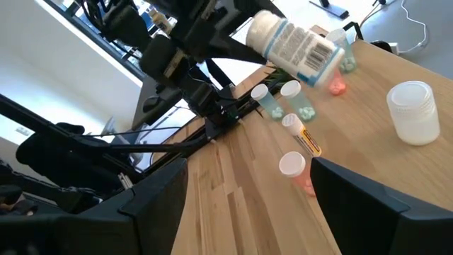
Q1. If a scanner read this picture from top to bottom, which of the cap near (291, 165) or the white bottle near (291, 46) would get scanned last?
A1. the cap

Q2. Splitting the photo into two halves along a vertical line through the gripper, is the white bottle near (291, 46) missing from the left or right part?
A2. left

